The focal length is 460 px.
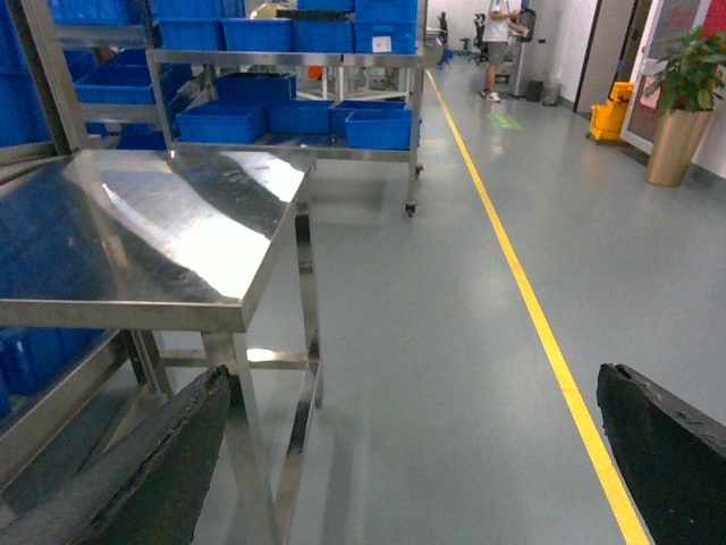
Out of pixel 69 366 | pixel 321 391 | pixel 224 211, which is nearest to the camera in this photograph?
pixel 224 211

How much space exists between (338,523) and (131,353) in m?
0.77

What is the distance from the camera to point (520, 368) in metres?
1.59

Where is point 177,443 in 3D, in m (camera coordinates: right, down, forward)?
(-0.032, 0.027, 0.076)

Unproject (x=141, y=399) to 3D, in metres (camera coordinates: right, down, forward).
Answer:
(-0.695, 0.355, 1.379)

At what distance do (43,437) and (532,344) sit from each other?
1511 millimetres

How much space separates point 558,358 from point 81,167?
1.54 m

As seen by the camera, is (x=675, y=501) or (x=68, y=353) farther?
(x=68, y=353)

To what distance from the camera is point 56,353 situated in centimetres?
114.6

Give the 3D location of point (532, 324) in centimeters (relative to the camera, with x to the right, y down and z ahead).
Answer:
(64.4, 16.7, 181.5)

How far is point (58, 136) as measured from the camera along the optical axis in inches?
39.43

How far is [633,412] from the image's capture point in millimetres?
89

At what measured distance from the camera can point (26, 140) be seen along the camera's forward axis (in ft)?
3.26

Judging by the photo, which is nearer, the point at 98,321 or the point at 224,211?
the point at 98,321

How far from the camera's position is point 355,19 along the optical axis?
7.909 ft

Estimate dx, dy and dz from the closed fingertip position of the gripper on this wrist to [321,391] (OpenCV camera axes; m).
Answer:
(-0.163, 0.319, 1.331)

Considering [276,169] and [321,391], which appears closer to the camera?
[276,169]

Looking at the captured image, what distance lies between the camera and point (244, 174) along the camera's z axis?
35.78 inches

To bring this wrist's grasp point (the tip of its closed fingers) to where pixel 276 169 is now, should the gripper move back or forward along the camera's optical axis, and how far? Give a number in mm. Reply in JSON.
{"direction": "forward", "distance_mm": 839}

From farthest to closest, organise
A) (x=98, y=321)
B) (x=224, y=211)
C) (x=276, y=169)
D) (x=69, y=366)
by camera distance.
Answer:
1. (x=69, y=366)
2. (x=276, y=169)
3. (x=224, y=211)
4. (x=98, y=321)

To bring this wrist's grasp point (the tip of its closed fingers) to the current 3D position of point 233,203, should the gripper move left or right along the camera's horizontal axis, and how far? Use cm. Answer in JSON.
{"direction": "left", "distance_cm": 24.1}

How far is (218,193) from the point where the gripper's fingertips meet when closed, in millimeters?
788

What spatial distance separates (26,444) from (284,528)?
0.60 m

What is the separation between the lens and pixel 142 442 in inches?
2.91

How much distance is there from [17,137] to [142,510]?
120.3 centimetres

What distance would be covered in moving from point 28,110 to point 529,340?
1.64 metres

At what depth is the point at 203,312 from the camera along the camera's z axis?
502 mm
